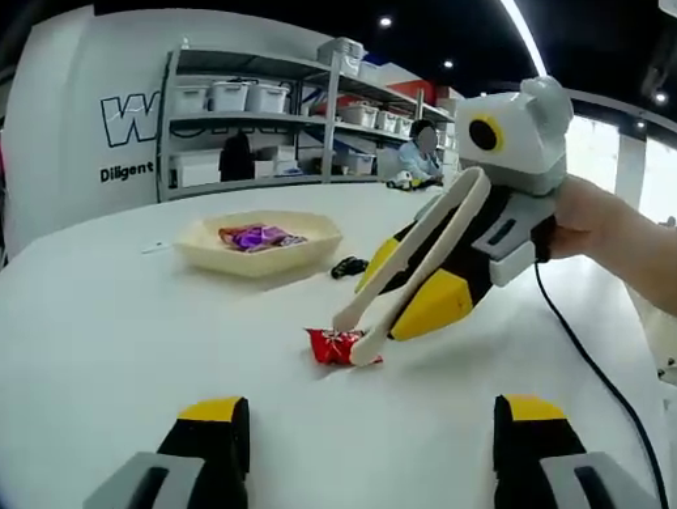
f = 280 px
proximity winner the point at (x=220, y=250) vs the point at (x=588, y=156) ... the point at (x=220, y=250)
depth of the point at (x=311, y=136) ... 3.02 m
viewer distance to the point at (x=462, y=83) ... 4.04 m
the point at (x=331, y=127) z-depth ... 2.46 m
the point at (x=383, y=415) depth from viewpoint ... 0.12 m
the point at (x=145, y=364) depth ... 0.14 m
